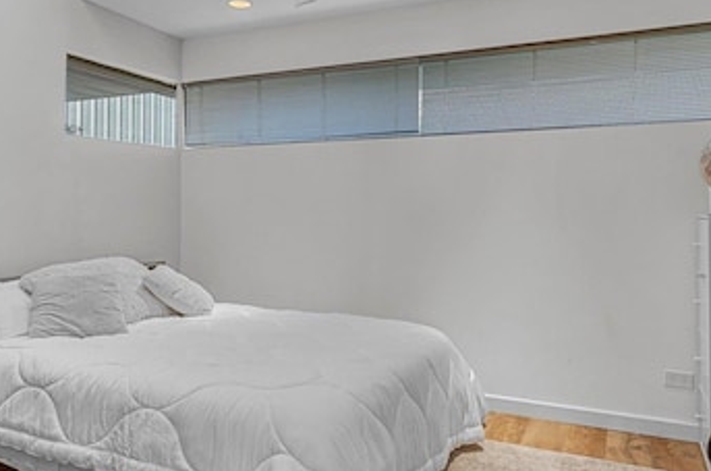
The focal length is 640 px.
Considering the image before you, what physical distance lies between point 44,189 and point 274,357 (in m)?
2.06

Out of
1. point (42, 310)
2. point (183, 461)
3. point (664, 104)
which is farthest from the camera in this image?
point (664, 104)

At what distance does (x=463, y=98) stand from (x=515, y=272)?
3.89 feet

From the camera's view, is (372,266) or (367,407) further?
(372,266)

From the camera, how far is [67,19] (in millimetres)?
3917

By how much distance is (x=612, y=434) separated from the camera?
12.2ft

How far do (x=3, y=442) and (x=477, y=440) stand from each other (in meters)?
2.20

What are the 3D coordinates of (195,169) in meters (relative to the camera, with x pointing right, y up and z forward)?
(-1.28, 0.53, 4.99)

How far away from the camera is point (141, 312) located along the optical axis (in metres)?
3.56

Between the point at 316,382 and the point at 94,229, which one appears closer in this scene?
the point at 316,382

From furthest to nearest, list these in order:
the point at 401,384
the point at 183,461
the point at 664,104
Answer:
the point at 664,104, the point at 401,384, the point at 183,461

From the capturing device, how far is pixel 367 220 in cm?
443

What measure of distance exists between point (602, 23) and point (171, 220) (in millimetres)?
3314

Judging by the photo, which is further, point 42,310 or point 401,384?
point 42,310

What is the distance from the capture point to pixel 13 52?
3.56 m

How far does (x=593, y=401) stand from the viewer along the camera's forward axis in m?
3.86

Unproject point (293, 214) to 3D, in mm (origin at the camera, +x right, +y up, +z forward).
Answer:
(-470, 152, 4660)

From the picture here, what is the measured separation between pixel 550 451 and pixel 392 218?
1745 mm

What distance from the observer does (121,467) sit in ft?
7.57

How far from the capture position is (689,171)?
3.67 meters

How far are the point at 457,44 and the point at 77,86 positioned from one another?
2510 millimetres

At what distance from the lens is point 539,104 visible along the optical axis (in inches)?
159

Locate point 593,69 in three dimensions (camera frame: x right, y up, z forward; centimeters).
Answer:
(142, 100, 392)
